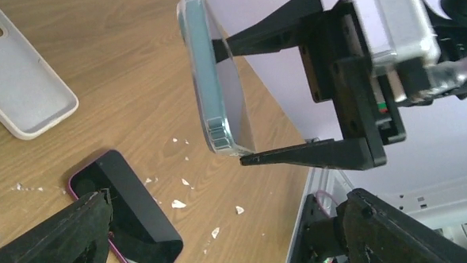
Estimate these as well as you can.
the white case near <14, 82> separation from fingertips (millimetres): 314
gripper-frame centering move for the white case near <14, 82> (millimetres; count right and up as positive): [-216, -50]
